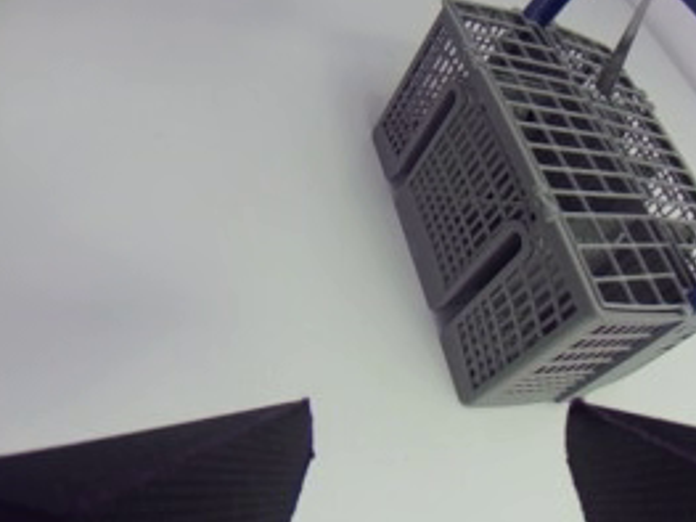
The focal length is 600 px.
distance camera the surface at (181, 332)
Give it in cm. Leave out the unit.
29.2
Kindly provide the distance between the surface at (350, 430) and the surface at (387, 292). Give it in cm. Leave out the unit.
9.0
What's the 3D distance the surface at (559, 157) to the surface at (181, 332) (cm)? Leave out the unit.
20.6
How far is the surface at (464, 337) located from the surface at (530, 343) (cm)? Leave out the unit.
5.5
Please report the distance between the lens and the surface at (625, 470). Give it in cm. Leave out the unit.
7.8
Give me the range from the camera to the surface at (559, 157). Give it in cm. Leave out the unit.
27.8
Distance of the surface at (387, 292) from the lens (cm)? Leave out the unit.
35.1
